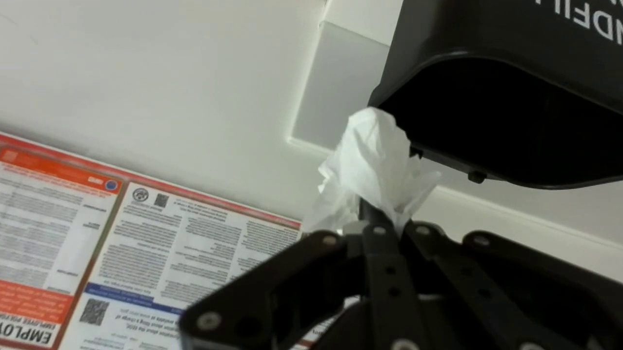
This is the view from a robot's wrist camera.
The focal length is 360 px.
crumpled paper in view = true
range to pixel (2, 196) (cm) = 32
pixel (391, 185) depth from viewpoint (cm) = 16
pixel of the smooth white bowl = not visible
